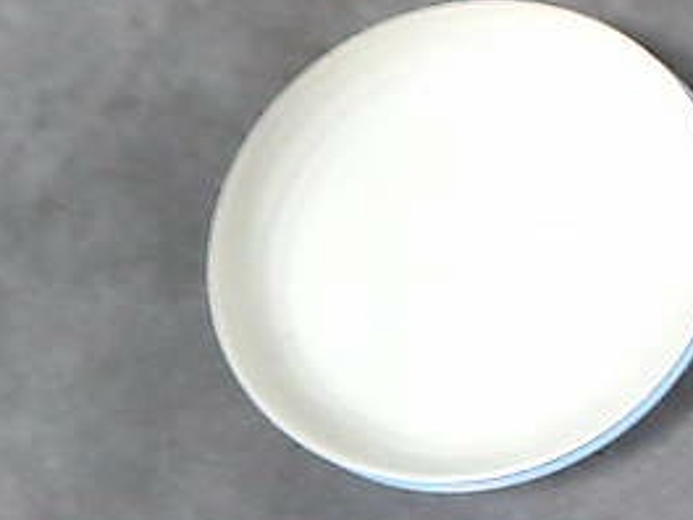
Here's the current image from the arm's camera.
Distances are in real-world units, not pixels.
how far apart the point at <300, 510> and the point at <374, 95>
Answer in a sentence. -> From the point at <300, 510> to the point at <374, 95> it is 179 mm.
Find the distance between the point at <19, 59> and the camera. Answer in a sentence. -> Judging by eye, the point at <19, 59> is 637 mm from the camera.
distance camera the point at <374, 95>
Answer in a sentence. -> The point at <374, 95> is at a depth of 517 mm.
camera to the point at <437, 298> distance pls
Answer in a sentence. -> From the lens, the point at <437, 298> is about 464 mm away.
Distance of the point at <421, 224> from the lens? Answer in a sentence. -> Judging by eye, the point at <421, 224> is 481 mm from the camera.
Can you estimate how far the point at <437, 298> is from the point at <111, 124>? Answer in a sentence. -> The point at <111, 124> and the point at <437, 298> are 210 mm apart.
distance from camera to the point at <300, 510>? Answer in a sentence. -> Seen from the camera, the point at <300, 510> lies at a depth of 462 mm.
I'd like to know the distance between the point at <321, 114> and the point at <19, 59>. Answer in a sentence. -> The estimated distance from the point at <19, 59> to the point at <321, 114> is 195 mm.
